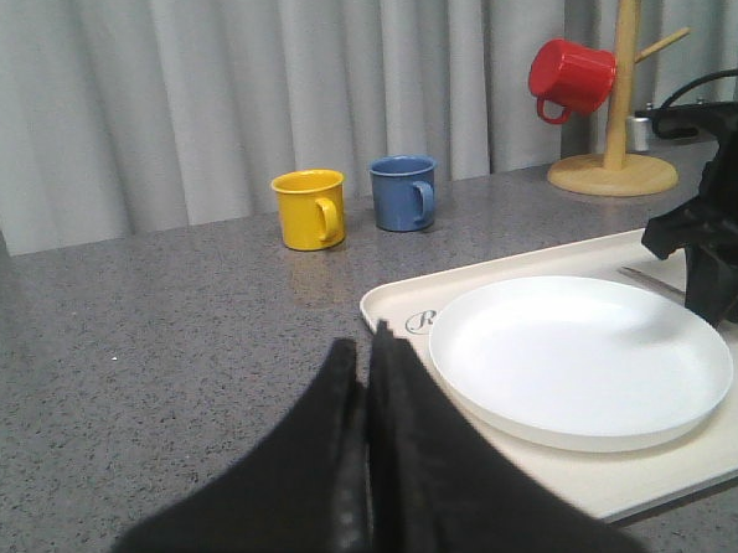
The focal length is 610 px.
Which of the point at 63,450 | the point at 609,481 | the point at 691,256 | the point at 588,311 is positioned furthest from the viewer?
the point at 588,311

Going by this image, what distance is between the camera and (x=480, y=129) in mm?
797

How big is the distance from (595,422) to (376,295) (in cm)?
21.0

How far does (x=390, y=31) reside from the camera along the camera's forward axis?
71.5cm

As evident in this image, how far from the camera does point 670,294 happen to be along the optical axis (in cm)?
48.2

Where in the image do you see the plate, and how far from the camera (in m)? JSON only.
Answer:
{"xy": [581, 352], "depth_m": 0.417}

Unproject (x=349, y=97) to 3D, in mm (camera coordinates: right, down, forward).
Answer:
(-25, -224, 749)

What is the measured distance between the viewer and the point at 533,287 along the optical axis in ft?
1.577

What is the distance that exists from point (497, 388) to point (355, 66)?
1.612 ft

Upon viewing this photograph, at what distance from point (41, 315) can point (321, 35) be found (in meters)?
0.422

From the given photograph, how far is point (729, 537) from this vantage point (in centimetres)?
28.3

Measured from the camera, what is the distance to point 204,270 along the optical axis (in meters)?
0.612

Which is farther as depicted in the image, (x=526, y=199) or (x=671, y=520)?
(x=526, y=199)

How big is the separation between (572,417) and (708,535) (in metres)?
0.090

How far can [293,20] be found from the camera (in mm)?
678

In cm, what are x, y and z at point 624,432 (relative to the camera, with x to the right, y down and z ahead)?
(14.2, 8.6, 34.4)

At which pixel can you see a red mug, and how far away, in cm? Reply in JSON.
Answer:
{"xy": [569, 79], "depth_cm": 66.0}

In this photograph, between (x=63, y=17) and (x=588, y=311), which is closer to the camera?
(x=588, y=311)

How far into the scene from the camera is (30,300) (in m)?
0.585
